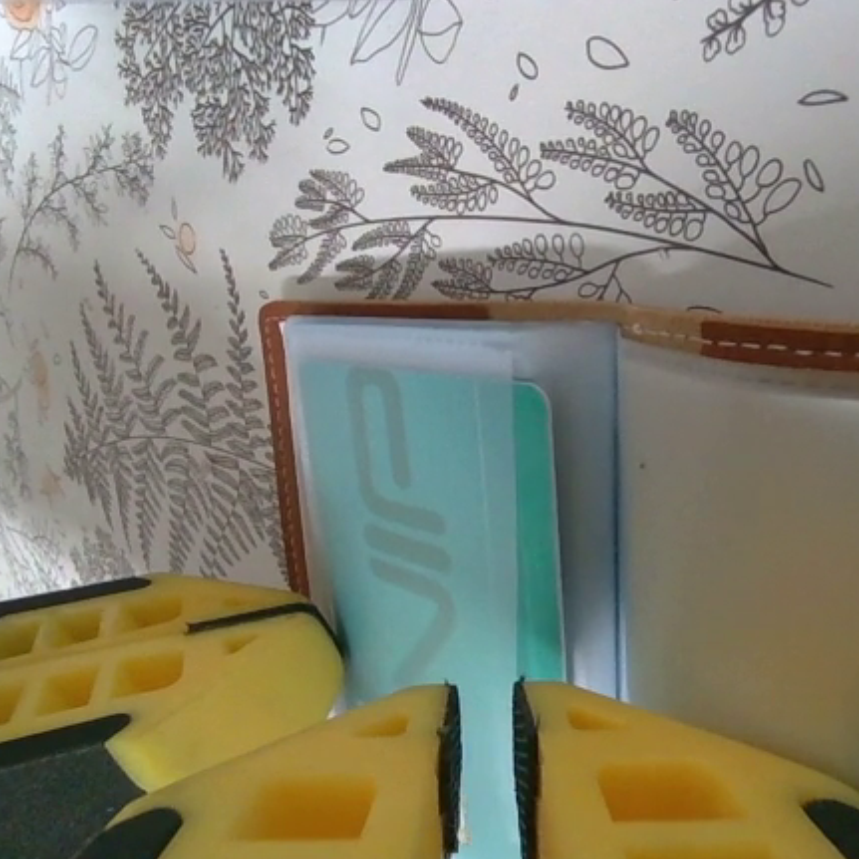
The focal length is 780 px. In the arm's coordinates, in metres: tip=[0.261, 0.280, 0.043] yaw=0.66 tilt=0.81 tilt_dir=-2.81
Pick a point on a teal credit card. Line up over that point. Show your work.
Teal credit card: pixel (429, 467)
Where the gripper would land: (581, 662)
Offset right in the picture ~ -0.025 m
Offset up in the picture ~ 0.025 m
Picture right, in the arm's axes = (cos(yaw), sin(yaw)) = (cos(0.66), sin(0.66)) = (0.790, 0.613)
Picture up, in the arm's axes = (-sin(yaw), cos(yaw)) = (-0.613, 0.790)
Move = offset right * picture right + offset up * picture up = -0.025 * (0.790, 0.613) + 0.025 * (-0.613, 0.790) = (-0.035, 0.004) m
New position = tip + move = (0.261, 0.280) + (-0.035, 0.004) = (0.226, 0.284) m
Distance to move = sqrt((-0.035)**2 + 0.004**2) = 0.035 m
Lined up to begin with (within 0.02 m)? 0.035 >= 0.02, so no
